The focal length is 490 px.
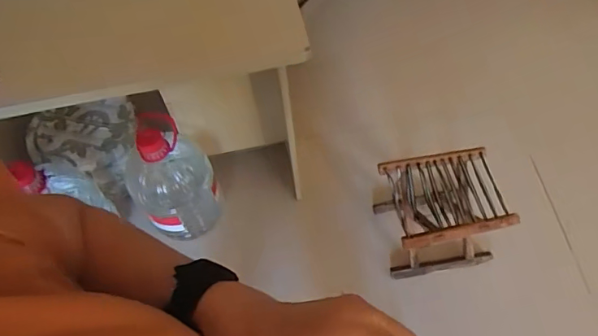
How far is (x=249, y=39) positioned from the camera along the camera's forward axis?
1.04 m

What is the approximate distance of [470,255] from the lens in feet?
4.70

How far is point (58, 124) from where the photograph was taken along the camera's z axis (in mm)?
1533

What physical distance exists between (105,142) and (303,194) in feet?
2.07

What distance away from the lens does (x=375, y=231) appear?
5.037 ft

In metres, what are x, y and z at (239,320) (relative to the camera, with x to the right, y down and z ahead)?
(-0.039, 0.098, 0.319)

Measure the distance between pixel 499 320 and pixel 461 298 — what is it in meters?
0.11

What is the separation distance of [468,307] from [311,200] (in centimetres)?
56.1

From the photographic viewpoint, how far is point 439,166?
4.411 ft

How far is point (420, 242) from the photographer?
4.016ft

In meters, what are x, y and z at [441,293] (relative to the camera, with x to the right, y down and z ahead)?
(0.409, 0.359, 1.412)

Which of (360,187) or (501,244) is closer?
(501,244)

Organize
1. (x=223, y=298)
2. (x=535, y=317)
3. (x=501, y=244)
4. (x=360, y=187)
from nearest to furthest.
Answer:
(x=223, y=298) < (x=535, y=317) < (x=501, y=244) < (x=360, y=187)

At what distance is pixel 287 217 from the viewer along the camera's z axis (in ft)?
5.21

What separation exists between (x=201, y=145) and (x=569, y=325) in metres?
1.13

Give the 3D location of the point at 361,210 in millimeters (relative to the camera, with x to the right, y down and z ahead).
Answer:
(198, 135, 1568)

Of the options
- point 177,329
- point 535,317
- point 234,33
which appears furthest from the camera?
point 535,317

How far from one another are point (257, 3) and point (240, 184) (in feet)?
2.45

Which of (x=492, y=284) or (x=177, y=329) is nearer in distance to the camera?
(x=177, y=329)

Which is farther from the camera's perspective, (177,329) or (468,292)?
(468,292)

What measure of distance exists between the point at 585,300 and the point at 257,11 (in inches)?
41.82

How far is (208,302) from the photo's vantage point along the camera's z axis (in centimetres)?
33.1

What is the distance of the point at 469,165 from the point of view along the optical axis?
133.0 cm
